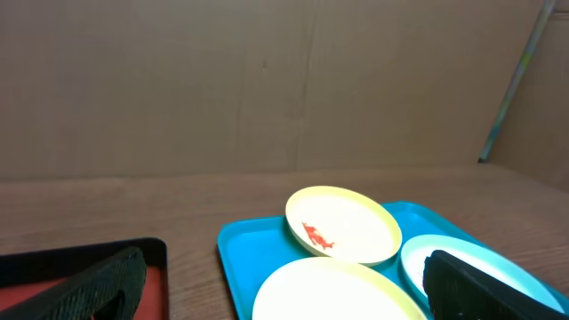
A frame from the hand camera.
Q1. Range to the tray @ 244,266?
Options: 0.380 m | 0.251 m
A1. 0.380 m

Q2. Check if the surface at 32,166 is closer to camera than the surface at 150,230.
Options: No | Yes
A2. No

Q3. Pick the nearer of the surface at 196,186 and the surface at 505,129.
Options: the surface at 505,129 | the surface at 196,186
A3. the surface at 196,186

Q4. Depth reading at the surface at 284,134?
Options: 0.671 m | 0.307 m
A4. 0.671 m

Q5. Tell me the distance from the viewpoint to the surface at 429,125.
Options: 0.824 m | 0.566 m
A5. 0.824 m

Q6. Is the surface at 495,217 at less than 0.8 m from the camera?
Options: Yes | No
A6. Yes

